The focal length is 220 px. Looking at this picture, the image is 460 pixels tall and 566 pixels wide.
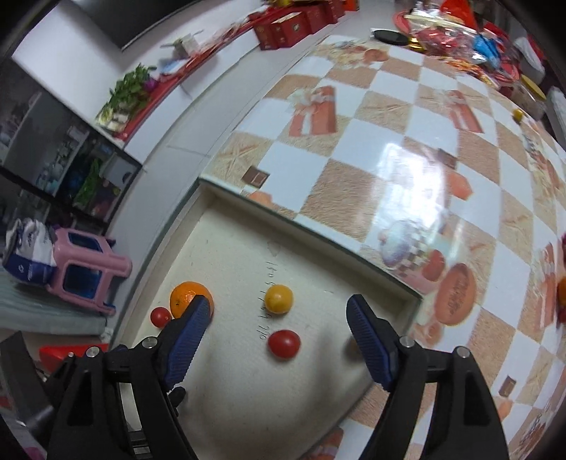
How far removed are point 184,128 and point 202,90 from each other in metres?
0.331

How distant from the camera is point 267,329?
0.162 m

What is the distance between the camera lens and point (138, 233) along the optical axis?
105.3cm

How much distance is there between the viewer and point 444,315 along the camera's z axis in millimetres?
128

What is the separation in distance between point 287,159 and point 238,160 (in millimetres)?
55

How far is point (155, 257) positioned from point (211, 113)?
1323 millimetres

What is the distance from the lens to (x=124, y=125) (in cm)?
97.2

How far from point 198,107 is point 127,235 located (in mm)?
987

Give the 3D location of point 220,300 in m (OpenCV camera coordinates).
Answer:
(-0.049, 0.052, 0.179)

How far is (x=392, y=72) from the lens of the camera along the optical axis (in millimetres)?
212

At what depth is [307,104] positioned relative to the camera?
0.224m

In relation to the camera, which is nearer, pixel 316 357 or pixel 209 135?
pixel 316 357

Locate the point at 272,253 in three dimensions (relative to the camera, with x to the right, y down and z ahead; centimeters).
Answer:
(-0.4, 1.0, 17.9)

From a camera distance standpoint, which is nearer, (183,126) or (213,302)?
(213,302)

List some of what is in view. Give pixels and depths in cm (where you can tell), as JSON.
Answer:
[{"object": "checkered tablecloth", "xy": [389, 148], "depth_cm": 18.3}, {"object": "orange", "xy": [185, 297]}, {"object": "red tomato", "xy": [283, 344], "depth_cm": 13.8}, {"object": "yellow tomato", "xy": [279, 299], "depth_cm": 14.9}]

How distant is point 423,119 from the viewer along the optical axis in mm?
180

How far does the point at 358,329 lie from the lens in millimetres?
96

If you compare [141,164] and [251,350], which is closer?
[251,350]
